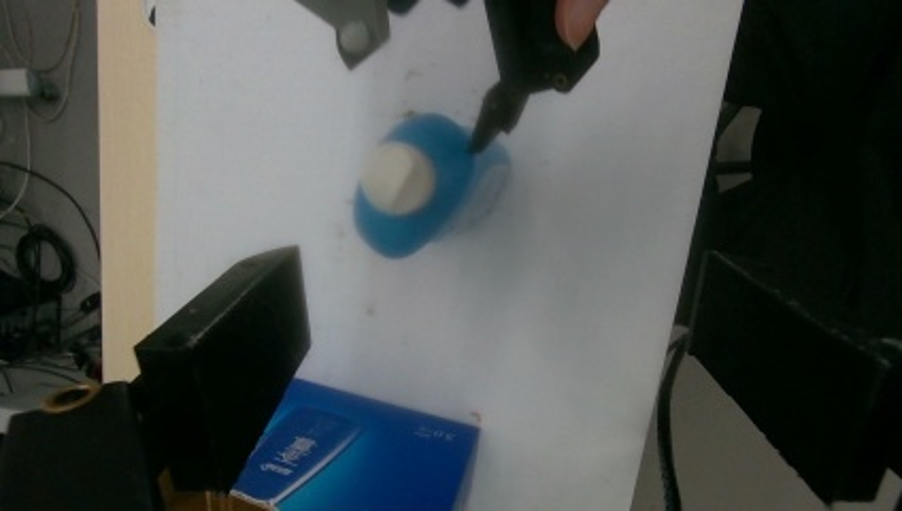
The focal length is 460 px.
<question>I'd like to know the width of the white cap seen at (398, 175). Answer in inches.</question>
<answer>About 1.3 in across.</answer>
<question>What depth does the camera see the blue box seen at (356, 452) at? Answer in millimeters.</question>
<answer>Its depth is about 361 mm.</answer>
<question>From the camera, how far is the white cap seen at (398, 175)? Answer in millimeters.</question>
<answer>The white cap seen at (398, 175) sits about 203 mm away.</answer>
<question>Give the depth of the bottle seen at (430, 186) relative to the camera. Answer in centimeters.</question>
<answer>21.3 cm or so.</answer>
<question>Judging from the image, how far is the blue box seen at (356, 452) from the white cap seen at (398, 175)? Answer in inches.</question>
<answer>Somewhere around 9.9 in.</answer>
